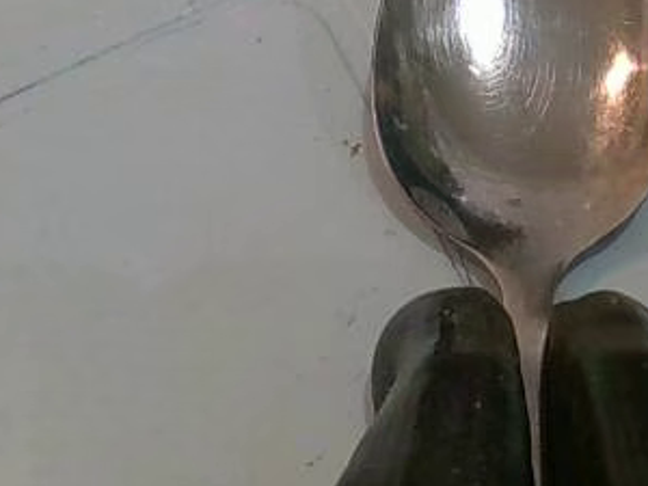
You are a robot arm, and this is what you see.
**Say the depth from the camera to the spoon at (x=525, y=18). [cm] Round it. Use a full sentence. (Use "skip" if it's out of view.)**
Along the camera's viewing axis, the spoon at (x=525, y=18) is 11 centimeters out.

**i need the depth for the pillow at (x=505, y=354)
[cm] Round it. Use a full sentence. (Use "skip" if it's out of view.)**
skip

